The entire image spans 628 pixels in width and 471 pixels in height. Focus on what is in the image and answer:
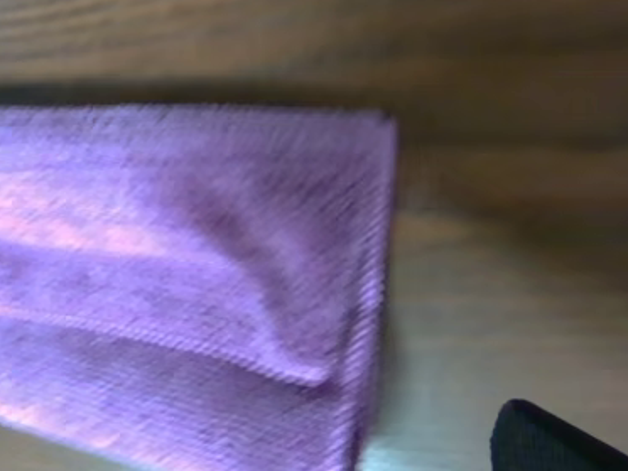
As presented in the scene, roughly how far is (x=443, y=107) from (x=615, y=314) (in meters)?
0.067

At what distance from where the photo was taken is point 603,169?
14.7 cm

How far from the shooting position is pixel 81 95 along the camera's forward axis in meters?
0.184

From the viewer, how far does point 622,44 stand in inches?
5.78

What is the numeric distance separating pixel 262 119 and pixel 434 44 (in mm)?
52

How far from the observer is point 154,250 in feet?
0.497

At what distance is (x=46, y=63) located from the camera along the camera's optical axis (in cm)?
18.8

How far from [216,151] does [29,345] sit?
0.089 m

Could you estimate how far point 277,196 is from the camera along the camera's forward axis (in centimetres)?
14.4

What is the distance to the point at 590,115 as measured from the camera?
0.148 m

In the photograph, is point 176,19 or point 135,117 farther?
point 176,19

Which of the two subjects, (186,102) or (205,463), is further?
(186,102)

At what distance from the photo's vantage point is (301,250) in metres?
0.143

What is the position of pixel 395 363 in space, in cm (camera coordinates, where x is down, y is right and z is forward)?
(3.6, 2.2, 15.9)

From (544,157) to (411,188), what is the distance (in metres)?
0.033

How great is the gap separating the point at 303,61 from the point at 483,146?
0.057m

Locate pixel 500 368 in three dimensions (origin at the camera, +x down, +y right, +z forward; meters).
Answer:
(0.035, 0.048, 0.153)

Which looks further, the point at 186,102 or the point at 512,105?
the point at 186,102

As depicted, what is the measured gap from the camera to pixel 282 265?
143 mm

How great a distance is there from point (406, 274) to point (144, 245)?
0.074 metres

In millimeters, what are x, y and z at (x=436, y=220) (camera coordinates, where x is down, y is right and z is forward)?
(-4, 32, 157)
